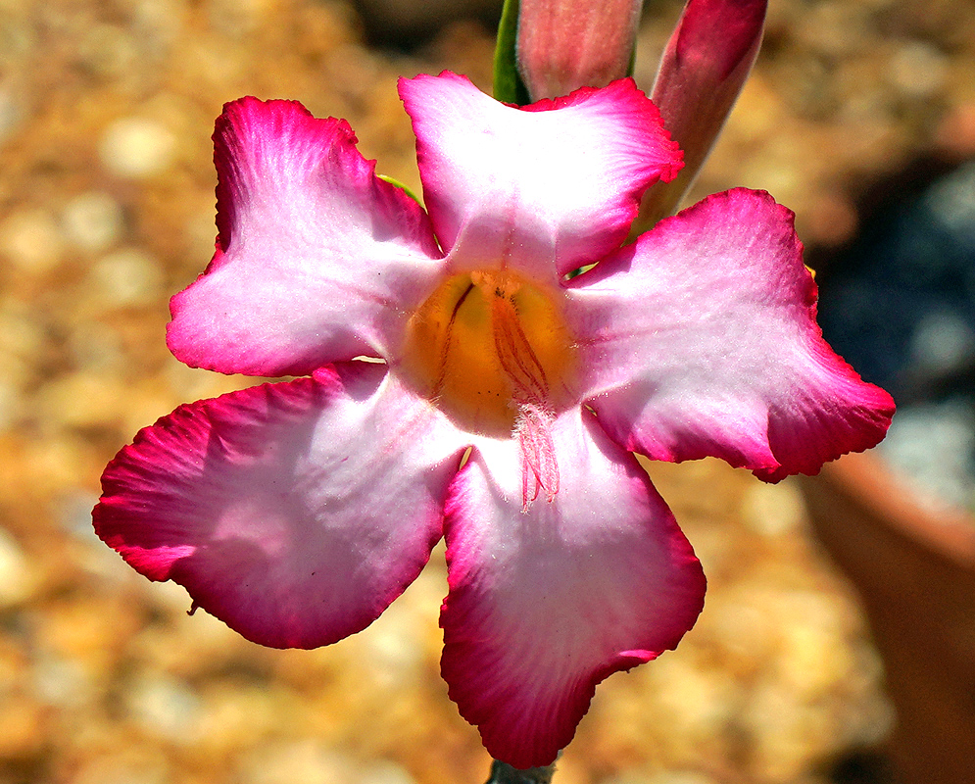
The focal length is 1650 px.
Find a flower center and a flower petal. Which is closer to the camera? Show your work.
Flower center: at (491, 351), depth ≈ 15.2 cm
Flower petal: at (287, 501), depth ≈ 12.9 cm
Compare the depths: 12.9 < 15.2
Closer to the camera: flower petal
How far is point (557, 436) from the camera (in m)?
0.14
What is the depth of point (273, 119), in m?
0.13
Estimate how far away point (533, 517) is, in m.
0.13
